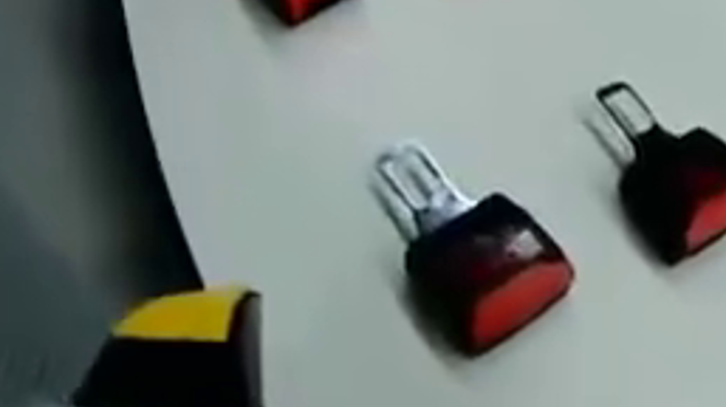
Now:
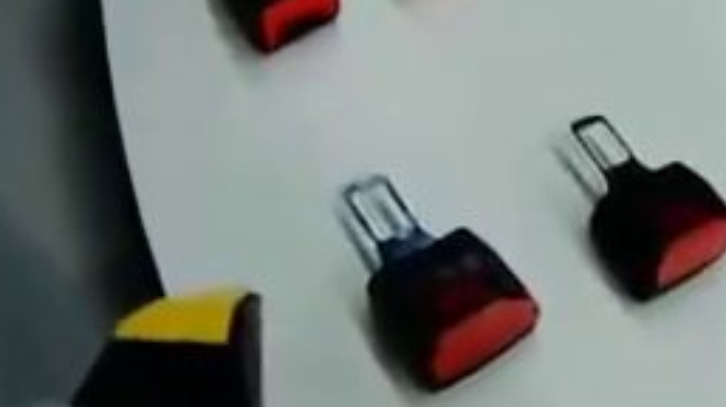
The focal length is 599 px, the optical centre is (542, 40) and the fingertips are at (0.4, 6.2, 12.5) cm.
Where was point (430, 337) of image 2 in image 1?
[468, 303]
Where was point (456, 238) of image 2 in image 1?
[490, 204]
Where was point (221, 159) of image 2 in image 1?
[250, 134]
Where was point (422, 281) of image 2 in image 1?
[458, 248]
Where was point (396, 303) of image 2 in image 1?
[433, 271]
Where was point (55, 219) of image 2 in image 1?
[72, 208]
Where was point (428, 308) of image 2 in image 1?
[465, 275]
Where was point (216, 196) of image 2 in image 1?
[245, 171]
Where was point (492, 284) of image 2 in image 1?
[528, 248]
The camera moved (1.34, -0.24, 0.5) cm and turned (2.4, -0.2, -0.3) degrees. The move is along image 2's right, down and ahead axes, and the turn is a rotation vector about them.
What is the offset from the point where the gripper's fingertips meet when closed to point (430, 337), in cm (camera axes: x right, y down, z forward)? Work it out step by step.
Match in image 1: (468, 303)
Lens distortion: too large to triangulate
Depth ~ 17.7 cm
Right of the camera ~ -3.7 cm
Down from the camera ~ 9.8 cm
From the fingertips = (right, down, depth) - fingertips = (-3.7, 9.8, 17.7) - (0.4, 6.2, 12.5) = (-4.1, 3.6, 5.2) cm
If I closed now, would that point be between the fingertips? no
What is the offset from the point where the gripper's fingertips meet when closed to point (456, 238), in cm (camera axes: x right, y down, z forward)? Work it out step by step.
Match in image 1: (490, 204)
Lens distortion: too large to triangulate
Depth ~ 20.7 cm
Right of the camera ~ -3.1 cm
Down from the camera ~ 7.2 cm
From the fingertips = (right, down, depth) - fingertips = (-3.1, 7.2, 20.7) - (0.4, 6.2, 12.5) = (-3.5, 1.0, 8.2) cm
If I closed now, would that point be between the fingertips? no
